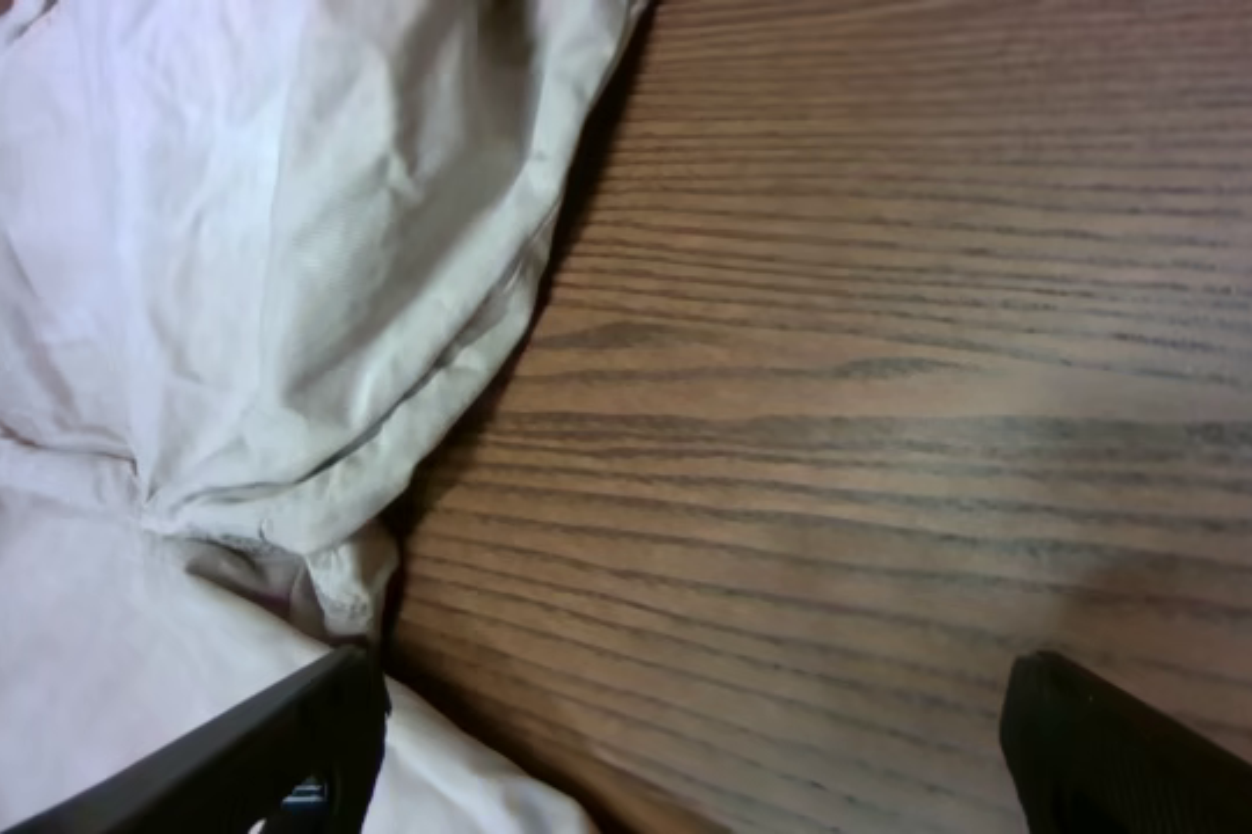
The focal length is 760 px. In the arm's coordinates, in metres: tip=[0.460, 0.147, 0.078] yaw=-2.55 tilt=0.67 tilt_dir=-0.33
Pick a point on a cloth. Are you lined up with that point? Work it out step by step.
Cloth: at (177, 332)
Going straight down, the gripper lands at: (858, 596)
Gap right in the image ≈ -0.247 m
Gap up in the image ≈ 0.080 m
Image right, in the arm's axes = (cos(yaw), sin(yaw)) = (cos(-2.55), sin(-2.55)) = (-0.830, -0.558)
Image up, in the arm's axes = (-sin(yaw), cos(yaw)) = (0.558, -0.830)
Move = gap right × image right + gap up × image up = -0.247 × (-0.830, -0.558) + 0.080 × (0.558, -0.830) = (0.250, 0.071) m
Goal = tip + move = (0.460, 0.147) + (0.250, 0.071) = (0.710, 0.218) m
Length of the move = √(0.250² + 0.071²) = 0.260 m
Lined up (within 0.02 m)? 0.260 ≥ 0.02, so no
